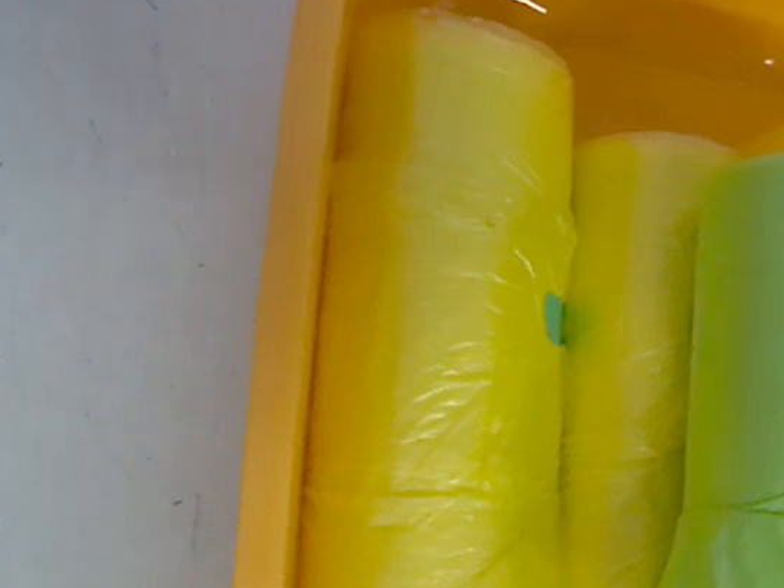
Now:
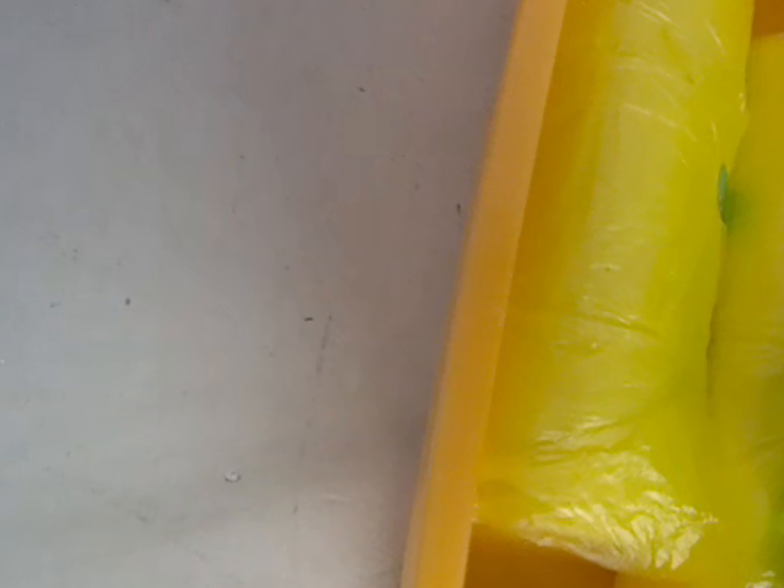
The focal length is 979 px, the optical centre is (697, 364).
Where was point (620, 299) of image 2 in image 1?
[437, 468]
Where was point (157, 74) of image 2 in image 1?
out of view
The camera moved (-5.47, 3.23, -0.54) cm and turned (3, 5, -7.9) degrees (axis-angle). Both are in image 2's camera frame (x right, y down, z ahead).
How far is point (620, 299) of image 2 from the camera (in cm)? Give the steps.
Same point in image 1: (437, 468)
Lens distortion: small
With the camera's turn undone = (437, 468) rotated by (-3, -5, 7.9) degrees = (325, 480)
Shift in x = 325 - 620 = -295 px
Pixels from centre = 325 - 697 = -372 px
Depth = (focal length · move right - pixels from centre · move ahead) / shift = (979 · (-5.47) - (-372) · (-0.54)) / (-295) = (-5355.13 - 200.88) / (-295) = -5556.01 / (-295) = 18.8 cm
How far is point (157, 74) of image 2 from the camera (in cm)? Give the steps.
Same point in image 1: out of view, so can't triangulate
Estimated depth ≈ 20.2 cm
